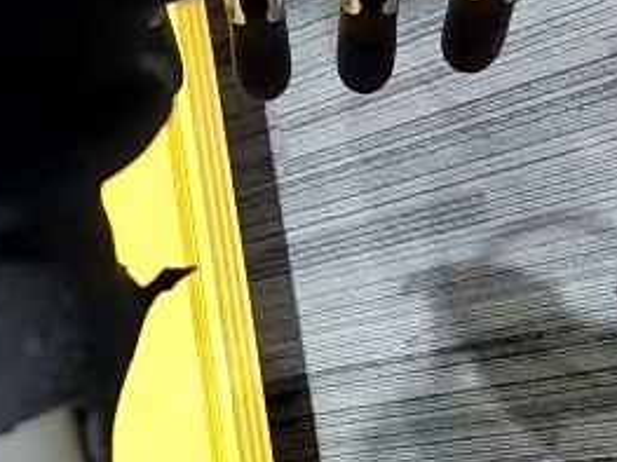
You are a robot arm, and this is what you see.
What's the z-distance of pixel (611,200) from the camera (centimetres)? Roughly 48.7 centimetres from the viewpoint.
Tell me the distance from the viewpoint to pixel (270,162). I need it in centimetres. I'd say 59.1 centimetres.
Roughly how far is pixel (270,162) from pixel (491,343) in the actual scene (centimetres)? Best guess: 22.8 centimetres.
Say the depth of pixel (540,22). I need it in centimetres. Pixel (540,22) sits about 51.0 centimetres away.
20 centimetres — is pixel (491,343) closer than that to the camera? nope
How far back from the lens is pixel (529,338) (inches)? Maybe 19.8 inches.
